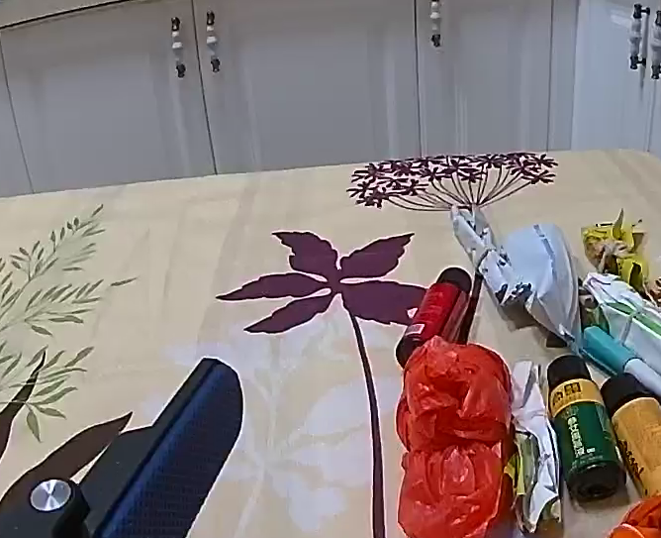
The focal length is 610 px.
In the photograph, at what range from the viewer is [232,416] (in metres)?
0.12

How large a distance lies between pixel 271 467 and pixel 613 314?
0.575 feet

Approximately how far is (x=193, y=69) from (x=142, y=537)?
45.68 inches

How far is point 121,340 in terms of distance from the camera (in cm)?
34.4

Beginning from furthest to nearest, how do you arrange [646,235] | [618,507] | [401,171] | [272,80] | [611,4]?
[272,80] > [611,4] > [401,171] > [646,235] > [618,507]

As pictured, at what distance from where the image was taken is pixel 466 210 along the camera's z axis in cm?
42.8

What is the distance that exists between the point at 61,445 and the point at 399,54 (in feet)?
3.45

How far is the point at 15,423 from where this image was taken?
288 millimetres

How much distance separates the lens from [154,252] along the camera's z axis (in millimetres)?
429

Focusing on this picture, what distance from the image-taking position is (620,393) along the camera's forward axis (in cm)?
23.5

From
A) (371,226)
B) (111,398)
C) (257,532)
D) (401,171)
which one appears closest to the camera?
(257,532)

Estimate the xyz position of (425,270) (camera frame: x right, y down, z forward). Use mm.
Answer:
(58, 1, 370)

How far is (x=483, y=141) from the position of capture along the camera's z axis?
4.156 ft

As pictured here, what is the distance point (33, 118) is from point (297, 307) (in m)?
1.06

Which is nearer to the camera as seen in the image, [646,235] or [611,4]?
[646,235]

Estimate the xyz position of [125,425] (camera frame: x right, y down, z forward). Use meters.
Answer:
(-0.105, 0.078, 0.285)

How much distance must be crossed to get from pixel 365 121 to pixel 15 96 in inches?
30.02

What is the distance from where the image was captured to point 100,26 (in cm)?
107.1

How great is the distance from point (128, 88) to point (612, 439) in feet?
3.75

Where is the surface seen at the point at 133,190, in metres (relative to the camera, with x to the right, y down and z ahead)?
(-0.183, -0.065, 0.533)

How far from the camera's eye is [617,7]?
37.29 inches

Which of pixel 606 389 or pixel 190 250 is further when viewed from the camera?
pixel 190 250

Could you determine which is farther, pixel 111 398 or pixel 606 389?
pixel 111 398
